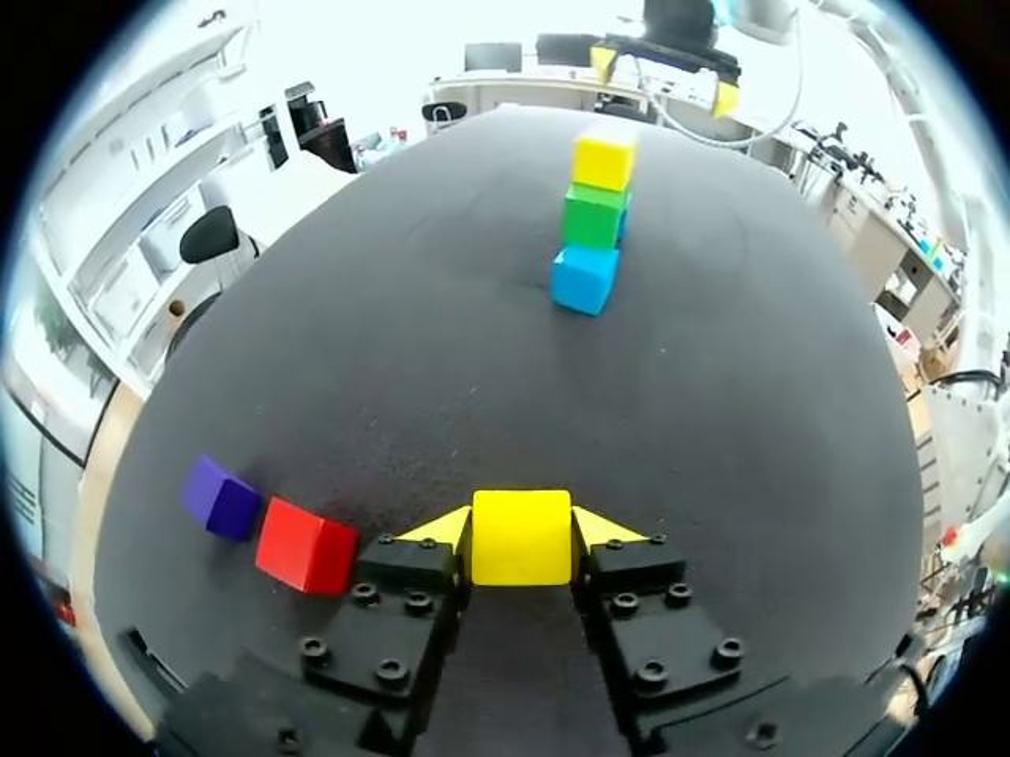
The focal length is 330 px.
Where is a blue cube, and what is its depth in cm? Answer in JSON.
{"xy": [584, 275], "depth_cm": 17.0}
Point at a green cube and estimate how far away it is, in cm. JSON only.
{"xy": [591, 224], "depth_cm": 16.5}
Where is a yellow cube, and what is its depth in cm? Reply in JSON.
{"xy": [521, 548], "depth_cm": 9.4}
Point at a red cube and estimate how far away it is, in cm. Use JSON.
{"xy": [306, 551], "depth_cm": 9.3}
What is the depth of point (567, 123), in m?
0.473
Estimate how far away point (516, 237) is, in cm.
23.8
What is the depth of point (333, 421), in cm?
15.5
